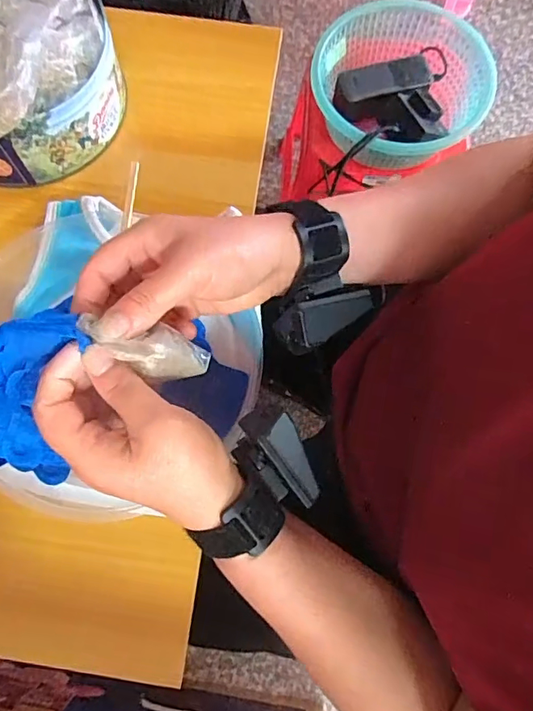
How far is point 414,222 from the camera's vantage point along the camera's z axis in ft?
1.130

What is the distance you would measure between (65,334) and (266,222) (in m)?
0.141

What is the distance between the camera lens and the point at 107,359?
0.896ft

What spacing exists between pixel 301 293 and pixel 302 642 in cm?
21.7

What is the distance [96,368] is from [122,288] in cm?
6.6

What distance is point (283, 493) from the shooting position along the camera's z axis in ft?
1.025

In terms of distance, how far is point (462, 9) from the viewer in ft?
3.614

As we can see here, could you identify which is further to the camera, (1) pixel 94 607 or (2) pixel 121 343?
(1) pixel 94 607

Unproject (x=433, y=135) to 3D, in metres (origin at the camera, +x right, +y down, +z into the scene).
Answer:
(0.210, -0.281, 0.649)

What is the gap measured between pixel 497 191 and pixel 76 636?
0.427 meters

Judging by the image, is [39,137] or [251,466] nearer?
[251,466]

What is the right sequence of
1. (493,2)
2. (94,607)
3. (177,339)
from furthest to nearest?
1. (493,2)
2. (94,607)
3. (177,339)

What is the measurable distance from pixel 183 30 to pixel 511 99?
32.95 inches

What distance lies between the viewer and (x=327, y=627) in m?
0.290

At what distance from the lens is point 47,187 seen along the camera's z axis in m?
0.437

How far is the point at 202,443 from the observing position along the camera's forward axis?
27.3cm

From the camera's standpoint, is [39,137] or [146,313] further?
[39,137]

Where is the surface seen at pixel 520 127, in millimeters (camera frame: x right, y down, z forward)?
(510, -462, 1039)

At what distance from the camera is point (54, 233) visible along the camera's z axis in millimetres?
396

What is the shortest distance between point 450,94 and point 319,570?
2.298ft

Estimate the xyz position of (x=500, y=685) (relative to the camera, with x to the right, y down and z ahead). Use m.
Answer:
(0.101, 0.145, 0.219)

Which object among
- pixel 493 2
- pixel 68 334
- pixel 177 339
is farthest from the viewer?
pixel 493 2

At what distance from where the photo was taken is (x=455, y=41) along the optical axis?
0.689 meters
